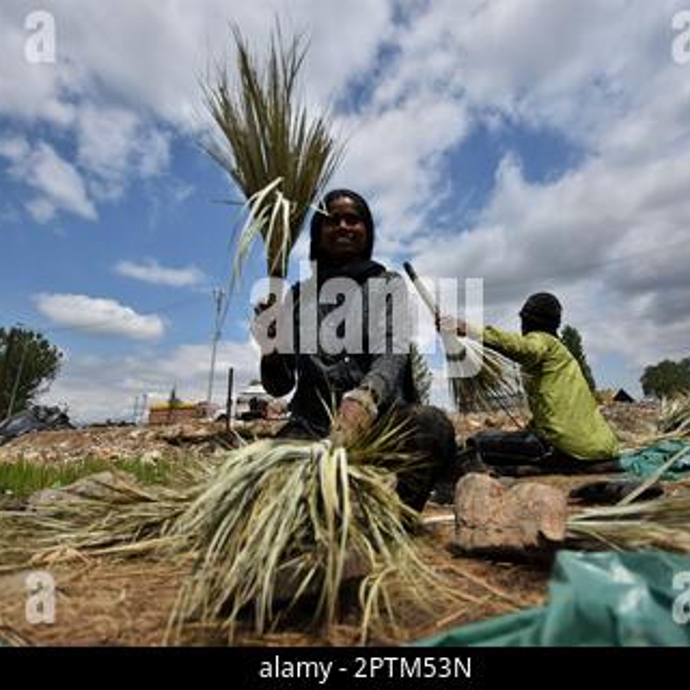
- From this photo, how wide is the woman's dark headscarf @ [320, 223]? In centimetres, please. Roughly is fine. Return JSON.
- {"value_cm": 25}
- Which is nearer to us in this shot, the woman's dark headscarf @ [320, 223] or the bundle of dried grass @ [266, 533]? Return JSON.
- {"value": "bundle of dried grass"}
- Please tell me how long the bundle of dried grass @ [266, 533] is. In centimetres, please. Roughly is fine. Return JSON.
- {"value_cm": 113}
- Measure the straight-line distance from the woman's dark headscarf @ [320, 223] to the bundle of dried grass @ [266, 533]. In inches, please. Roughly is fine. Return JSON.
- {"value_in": 45}
